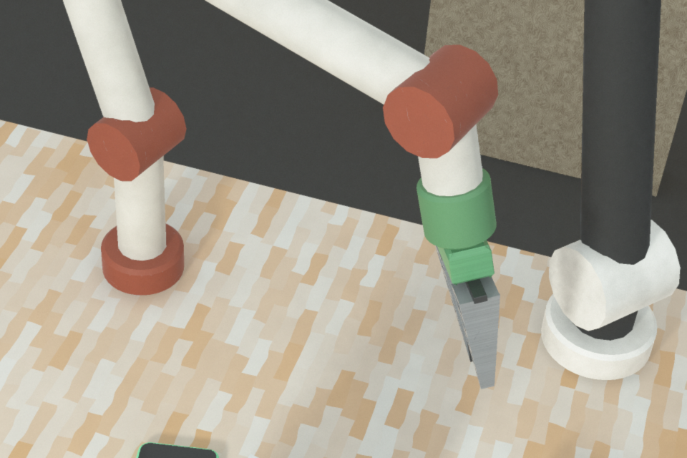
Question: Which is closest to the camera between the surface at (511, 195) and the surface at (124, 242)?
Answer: The surface at (124, 242).

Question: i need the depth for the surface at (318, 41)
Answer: 1.07 m.

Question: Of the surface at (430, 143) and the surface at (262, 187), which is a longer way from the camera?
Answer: The surface at (262, 187).

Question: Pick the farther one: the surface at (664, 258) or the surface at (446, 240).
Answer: The surface at (664, 258).

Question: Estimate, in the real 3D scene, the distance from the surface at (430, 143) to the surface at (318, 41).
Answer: 0.12 m.

